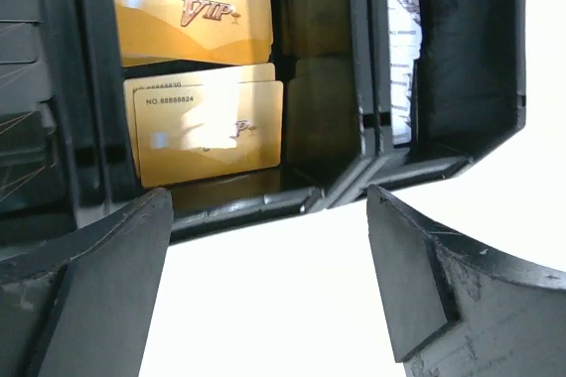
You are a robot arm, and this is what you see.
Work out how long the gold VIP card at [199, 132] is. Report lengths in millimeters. From one end to the other, the gold VIP card at [199, 132] is roughly 82 millimetres.
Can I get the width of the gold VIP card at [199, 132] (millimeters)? Edge to edge, the gold VIP card at [199, 132] spans 49 millimetres.
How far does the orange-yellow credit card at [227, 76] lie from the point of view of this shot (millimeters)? The depth of the orange-yellow credit card at [227, 76] is 213 millimetres.
